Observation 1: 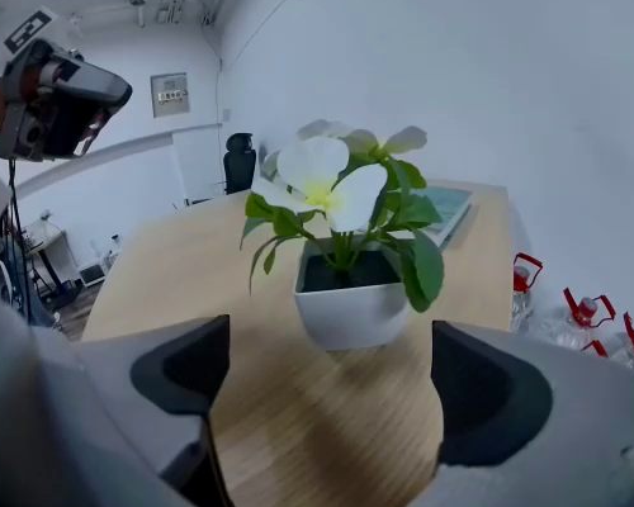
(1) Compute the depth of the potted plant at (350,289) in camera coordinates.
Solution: 0.11 meters
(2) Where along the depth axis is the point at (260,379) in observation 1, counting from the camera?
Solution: 0.12 meters
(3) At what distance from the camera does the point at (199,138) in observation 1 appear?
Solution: 1.91 meters
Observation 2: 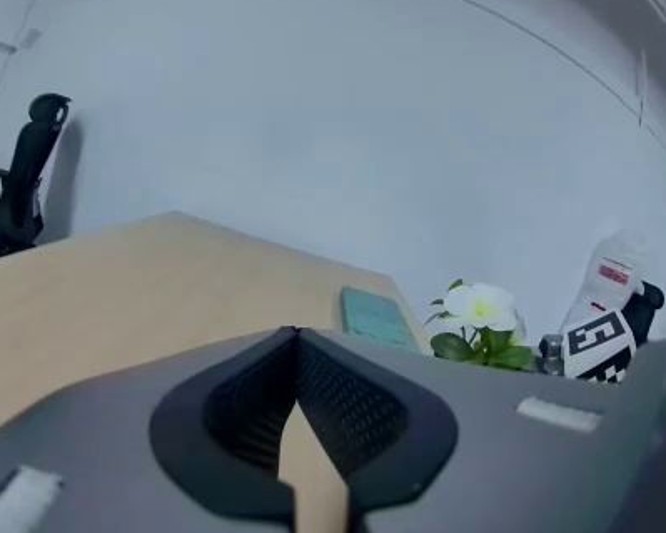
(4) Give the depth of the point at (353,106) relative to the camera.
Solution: 0.88 meters
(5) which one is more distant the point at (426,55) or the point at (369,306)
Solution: The point at (426,55)
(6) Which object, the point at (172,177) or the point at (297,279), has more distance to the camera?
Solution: The point at (172,177)
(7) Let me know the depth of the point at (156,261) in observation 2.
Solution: 0.55 meters
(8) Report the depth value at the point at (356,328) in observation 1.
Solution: 0.12 meters
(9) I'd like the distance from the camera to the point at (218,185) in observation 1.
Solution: 2.28 meters
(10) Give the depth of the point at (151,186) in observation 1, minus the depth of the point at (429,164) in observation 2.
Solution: 0.84 meters
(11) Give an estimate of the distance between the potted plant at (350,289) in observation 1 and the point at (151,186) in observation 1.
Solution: 2.76 meters
